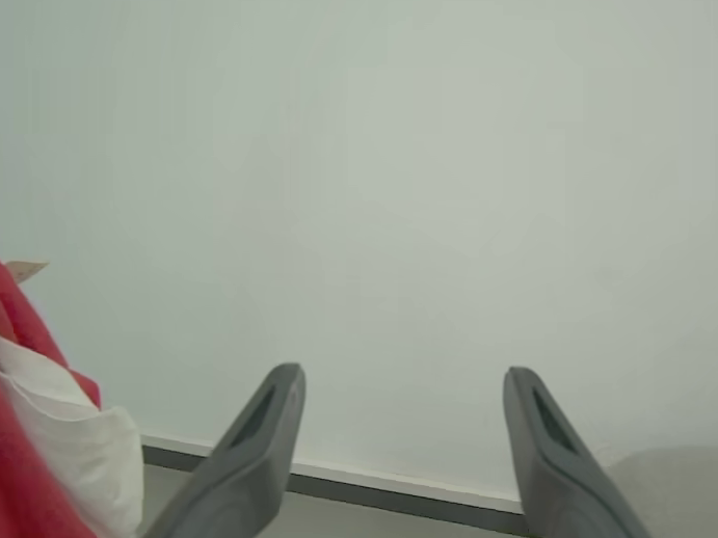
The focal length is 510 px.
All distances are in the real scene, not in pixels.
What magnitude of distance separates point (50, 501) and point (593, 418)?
2.125 ft

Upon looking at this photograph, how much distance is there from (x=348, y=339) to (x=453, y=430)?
0.212 m

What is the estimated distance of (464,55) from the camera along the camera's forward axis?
2.048ft

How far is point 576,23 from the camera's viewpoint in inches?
22.89

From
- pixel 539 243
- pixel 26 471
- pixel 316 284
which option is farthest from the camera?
pixel 316 284

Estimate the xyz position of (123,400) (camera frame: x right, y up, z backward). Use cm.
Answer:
(-41.5, -23.2, -90.4)

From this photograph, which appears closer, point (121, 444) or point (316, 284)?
point (121, 444)

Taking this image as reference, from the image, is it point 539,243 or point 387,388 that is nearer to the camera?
point 539,243

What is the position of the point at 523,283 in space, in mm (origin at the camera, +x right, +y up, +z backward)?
(215, -18, -656)

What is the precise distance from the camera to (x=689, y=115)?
562mm

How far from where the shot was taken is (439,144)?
655mm

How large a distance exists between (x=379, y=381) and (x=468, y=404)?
13.7 centimetres

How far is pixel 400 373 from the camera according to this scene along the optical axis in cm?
73.9

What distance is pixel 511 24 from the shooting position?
603mm

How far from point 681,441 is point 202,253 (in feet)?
2.440

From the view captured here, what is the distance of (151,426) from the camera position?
899 mm

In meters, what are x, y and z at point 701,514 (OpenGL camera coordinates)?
(0.252, -0.179, -0.325)

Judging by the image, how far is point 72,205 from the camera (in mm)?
837

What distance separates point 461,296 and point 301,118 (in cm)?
31.1

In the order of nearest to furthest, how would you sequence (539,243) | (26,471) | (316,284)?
(26,471)
(539,243)
(316,284)

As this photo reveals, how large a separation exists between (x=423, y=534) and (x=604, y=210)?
0.545 meters

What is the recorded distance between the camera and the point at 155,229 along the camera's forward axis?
803 millimetres

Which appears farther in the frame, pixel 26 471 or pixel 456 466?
pixel 456 466
